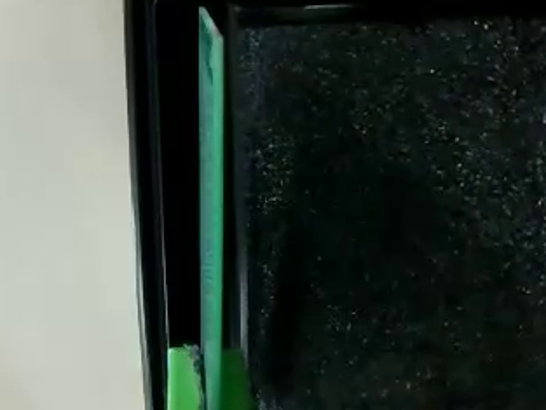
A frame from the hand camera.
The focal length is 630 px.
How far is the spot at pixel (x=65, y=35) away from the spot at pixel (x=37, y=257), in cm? The 3D distance between the spot at pixel (x=65, y=35) and the spot at pixel (x=37, y=257) comes to 12.6 cm.
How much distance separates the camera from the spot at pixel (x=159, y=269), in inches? From where the picture was taken, the spot at pixel (x=159, y=269) is about 7.2 in away.
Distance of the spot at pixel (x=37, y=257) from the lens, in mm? Seen from the camera, the spot at pixel (x=37, y=257) lies at a depth of 322 mm.
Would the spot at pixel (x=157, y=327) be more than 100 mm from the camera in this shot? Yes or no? Yes
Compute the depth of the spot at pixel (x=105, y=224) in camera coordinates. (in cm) The camera sees the spot at pixel (x=105, y=224) at a depth of 26.5 cm.
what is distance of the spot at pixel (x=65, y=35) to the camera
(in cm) The distance between the lens and the spot at pixel (x=65, y=35) is 26.1 cm.
